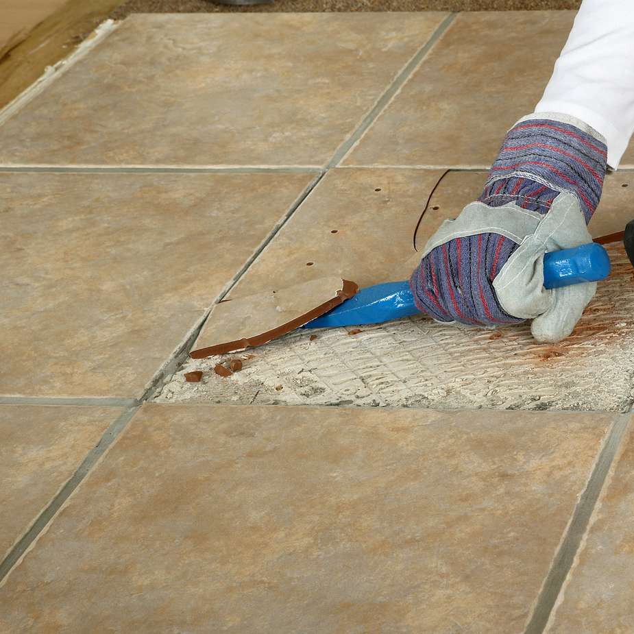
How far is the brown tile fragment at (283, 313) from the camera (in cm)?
207.5
